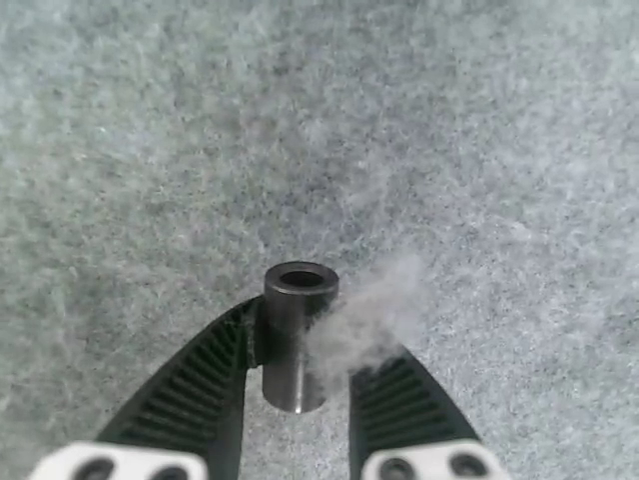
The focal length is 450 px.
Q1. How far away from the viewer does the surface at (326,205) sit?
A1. It's roughly 15.0 cm from the lens.

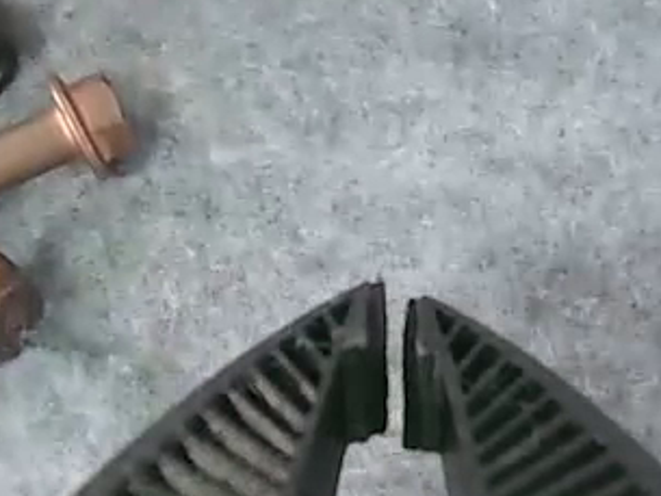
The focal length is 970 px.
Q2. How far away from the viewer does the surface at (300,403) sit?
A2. It's roughly 11.1 cm from the lens.

